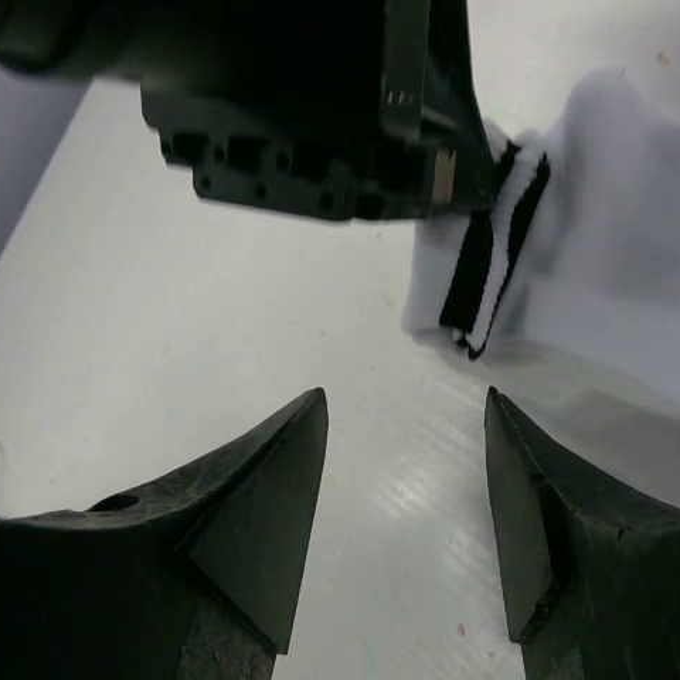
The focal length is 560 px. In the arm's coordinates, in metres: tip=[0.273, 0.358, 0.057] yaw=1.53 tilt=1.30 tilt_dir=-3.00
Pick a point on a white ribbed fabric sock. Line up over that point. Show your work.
White ribbed fabric sock: at (669, 269)
Where the gripper would land: (486, 436)
Gap right in the picture ≈ 0.063 m
Gap up in the picture ≈ 0.045 m
Picture right, in the arm's axes = (cos(yaw), sin(yaw)) = (cos(1.53), sin(1.53)) = (0.041, 0.999)
Picture up, in the arm's axes = (-sin(yaw), cos(yaw)) = (-0.999, 0.041)
Move = gap right × picture right + gap up × picture up = 0.063 × (0.041, 0.999) + 0.045 × (-0.999, 0.041) = (-0.042, 0.065) m
New position = tip + move = (0.273, 0.358) + (-0.042, 0.065) = (0.231, 0.423) m
Distance to move = √((-0.042)² + 0.065²) = 0.077 m
Already lined up (within 0.02 m)? 0.077 ≥ 0.02, so no
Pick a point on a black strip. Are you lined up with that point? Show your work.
Black strip: at (473, 265)
Where the gripper would land: (486, 436)
Gap right in the picture ≈ 0.008 m (measured in the arm's xy plane; from this camera angle, the point appears left of the landing spot)
Gap up in the picture ≈ 0.051 m
Picture right, in the arm's axes = (cos(yaw), sin(yaw)) = (cos(1.53), sin(1.53)) = (0.041, 0.999)
Picture up, in the arm's axes = (-sin(yaw), cos(yaw)) = (-0.999, 0.041)
Move = gap right × picture right + gap up × picture up = 0.008 × (0.041, 0.999) + 0.051 × (-0.999, 0.041) = (-0.051, 0.010) m
New position = tip + move = (0.273, 0.358) + (-0.051, 0.010) = (0.222, 0.368) m
Distance to move = √((-0.051)² + 0.010²) = 0.052 m
Lined up (within 0.02 m)? 0.052 ≥ 0.02, so no
